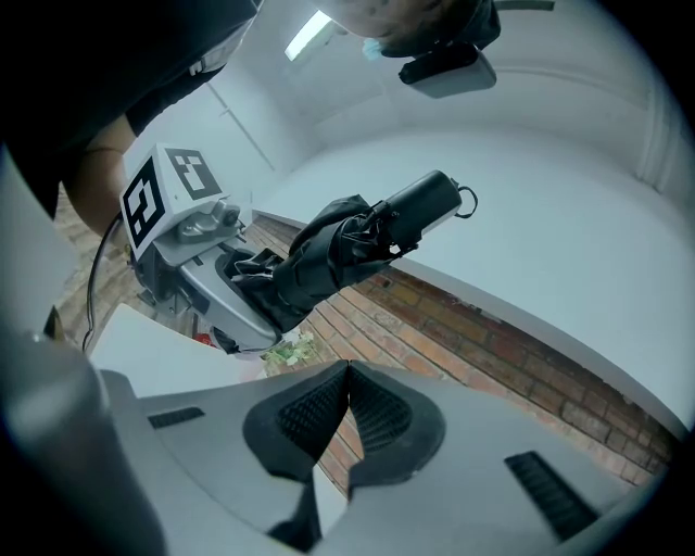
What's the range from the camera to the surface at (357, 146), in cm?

About 161.5 cm.

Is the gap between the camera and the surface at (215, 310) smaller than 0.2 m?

Yes.

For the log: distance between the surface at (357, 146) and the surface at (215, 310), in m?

Around 2.181 m, point to point.

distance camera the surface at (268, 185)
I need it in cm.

The camera is 232.3 cm from the surface at (268, 185).

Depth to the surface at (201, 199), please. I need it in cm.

Close to 10.0 cm.

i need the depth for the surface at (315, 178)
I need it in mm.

Somewhere near 1464 mm.

